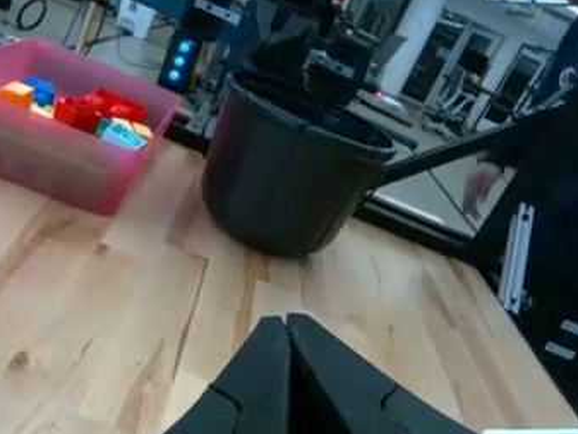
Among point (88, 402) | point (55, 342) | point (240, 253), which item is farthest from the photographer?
point (240, 253)

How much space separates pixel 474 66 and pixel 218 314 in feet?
14.705

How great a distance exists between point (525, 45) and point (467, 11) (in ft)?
1.674

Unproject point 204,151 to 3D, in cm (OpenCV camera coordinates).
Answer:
(-11.2, -8.5, 72.9)

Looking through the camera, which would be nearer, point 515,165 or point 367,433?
point 367,433

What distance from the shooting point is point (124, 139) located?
1.569 ft

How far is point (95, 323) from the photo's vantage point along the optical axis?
0.339m

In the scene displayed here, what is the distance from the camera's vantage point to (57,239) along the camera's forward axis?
403mm

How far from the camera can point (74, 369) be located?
0.974 feet

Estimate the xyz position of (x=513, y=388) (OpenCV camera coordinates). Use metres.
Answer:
(0.202, 0.156, 0.515)

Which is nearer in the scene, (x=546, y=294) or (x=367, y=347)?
(x=367, y=347)

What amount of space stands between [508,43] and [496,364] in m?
4.352

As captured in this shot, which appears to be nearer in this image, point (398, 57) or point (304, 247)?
point (304, 247)

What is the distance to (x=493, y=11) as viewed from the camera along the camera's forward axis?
433.7 centimetres

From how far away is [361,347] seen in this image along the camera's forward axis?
0.461 metres

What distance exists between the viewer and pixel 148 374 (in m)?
0.319

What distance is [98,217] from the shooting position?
1.508ft

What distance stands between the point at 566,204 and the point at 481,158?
0.144 meters

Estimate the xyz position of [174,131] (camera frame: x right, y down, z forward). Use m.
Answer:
(-0.153, -0.113, 0.727)

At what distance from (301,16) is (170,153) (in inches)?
9.33

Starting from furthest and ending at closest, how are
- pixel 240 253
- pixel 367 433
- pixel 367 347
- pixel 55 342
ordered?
pixel 240 253 → pixel 367 347 → pixel 55 342 → pixel 367 433

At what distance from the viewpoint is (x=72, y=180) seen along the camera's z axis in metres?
0.450

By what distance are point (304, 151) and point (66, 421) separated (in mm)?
293
